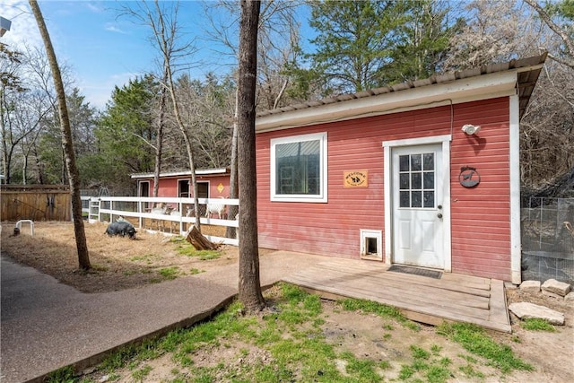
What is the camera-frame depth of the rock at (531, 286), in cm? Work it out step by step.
Opposite edges: (519, 285), (540, 286)
Real size across the line of sight ≈ 26.7 cm
Size in the image = √((540 − 519)² + (286 − 285)²) = 21 px
Focal length ≈ 290 px
Depth = focal length × real size ÷ size in the image = 290 × 26.7 ÷ 21 = 368.7 cm
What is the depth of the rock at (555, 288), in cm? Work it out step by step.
Opposite edges: (542, 282), (569, 291)
Real size across the line of sight ≈ 33.8 cm
Size in the image = √((569 − 542)² + (291 − 282)²) = 28 px
Depth = focal length × real size ÷ size in the image = 290 × 33.8 ÷ 28 = 350.1 cm
